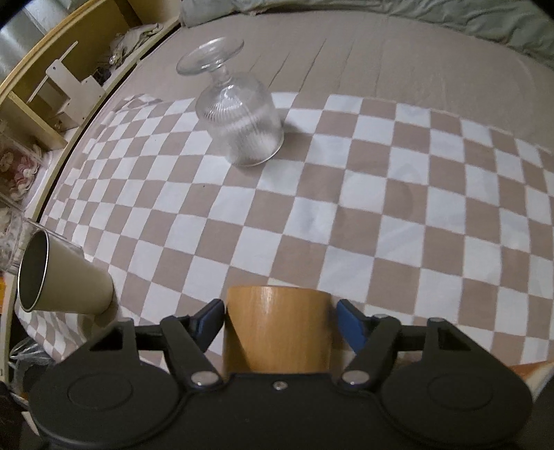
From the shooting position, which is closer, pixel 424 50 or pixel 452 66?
pixel 452 66

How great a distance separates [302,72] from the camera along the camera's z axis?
0.408 m

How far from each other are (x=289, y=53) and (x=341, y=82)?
16.6 centimetres

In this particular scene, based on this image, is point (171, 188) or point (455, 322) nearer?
point (455, 322)

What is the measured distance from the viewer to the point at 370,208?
0.211m

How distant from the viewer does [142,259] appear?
247mm

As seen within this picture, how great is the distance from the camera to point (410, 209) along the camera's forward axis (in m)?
0.202

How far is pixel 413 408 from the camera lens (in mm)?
41

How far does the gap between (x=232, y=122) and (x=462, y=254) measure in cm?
22.8

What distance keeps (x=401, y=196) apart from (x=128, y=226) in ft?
0.971

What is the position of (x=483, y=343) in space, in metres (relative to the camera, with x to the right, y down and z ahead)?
(0.162, 0.084, 0.148)

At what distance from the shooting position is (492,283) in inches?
6.35

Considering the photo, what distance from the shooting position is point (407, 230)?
19.6cm

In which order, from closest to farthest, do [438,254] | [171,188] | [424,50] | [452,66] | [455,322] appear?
[455,322] → [438,254] → [171,188] → [452,66] → [424,50]

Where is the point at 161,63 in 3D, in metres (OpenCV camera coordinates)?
(-0.335, -0.490, 0.533)

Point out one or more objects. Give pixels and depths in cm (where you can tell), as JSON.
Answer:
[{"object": "ribbed stemmed glass", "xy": [238, 128]}, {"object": "cream tumbler", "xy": [63, 276], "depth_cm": 17.1}, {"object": "cloth", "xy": [380, 214], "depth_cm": 20.7}, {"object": "cup", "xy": [277, 333], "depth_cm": 11.8}]

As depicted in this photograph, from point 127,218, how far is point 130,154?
116 millimetres

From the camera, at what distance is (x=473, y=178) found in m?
0.194
